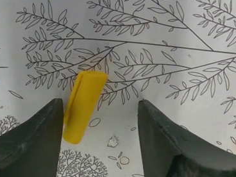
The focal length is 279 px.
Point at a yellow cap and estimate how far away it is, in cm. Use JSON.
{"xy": [83, 106], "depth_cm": 14.8}
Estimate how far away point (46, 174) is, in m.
0.107
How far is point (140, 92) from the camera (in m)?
0.151
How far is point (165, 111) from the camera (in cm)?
15.4
